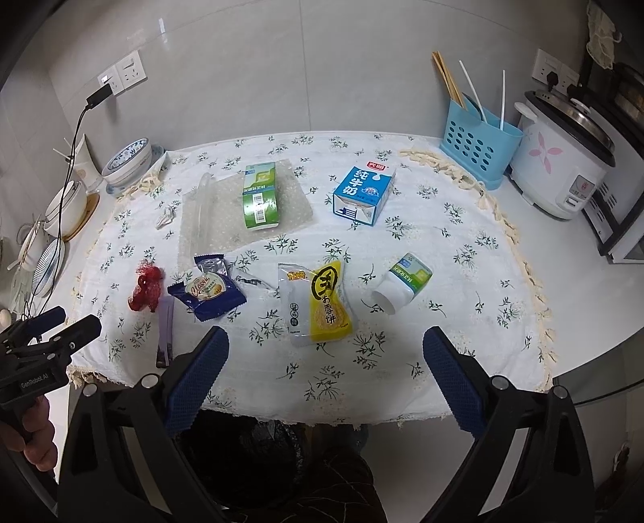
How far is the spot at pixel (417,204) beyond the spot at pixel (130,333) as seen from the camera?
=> Roughly 10.7 cm
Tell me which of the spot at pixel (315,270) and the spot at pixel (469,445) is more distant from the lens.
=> The spot at pixel (469,445)
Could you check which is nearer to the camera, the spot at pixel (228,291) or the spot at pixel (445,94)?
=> The spot at pixel (228,291)
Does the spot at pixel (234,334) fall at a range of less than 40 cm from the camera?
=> Yes
